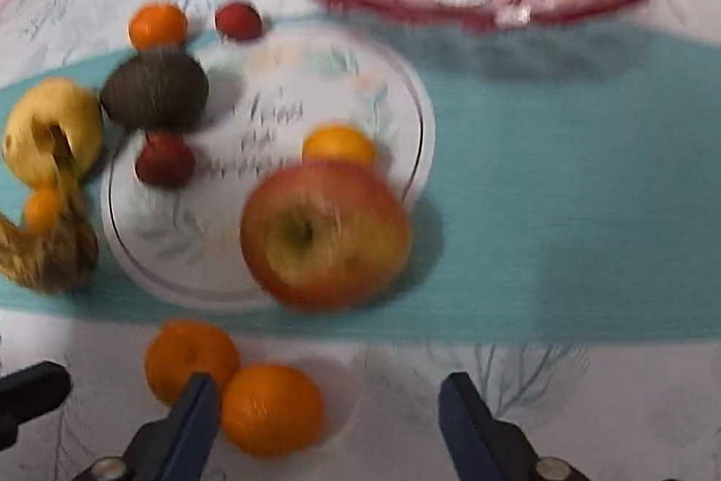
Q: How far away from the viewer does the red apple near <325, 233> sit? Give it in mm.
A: I'd estimate 156 mm.
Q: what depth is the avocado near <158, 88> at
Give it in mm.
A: Roughly 224 mm from the viewpoint.
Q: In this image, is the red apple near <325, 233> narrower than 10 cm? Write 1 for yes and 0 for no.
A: 1
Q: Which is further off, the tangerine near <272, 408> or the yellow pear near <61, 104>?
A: The yellow pear, it's more distant.
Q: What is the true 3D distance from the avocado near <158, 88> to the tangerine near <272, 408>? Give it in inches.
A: I'd say 7.1 in.
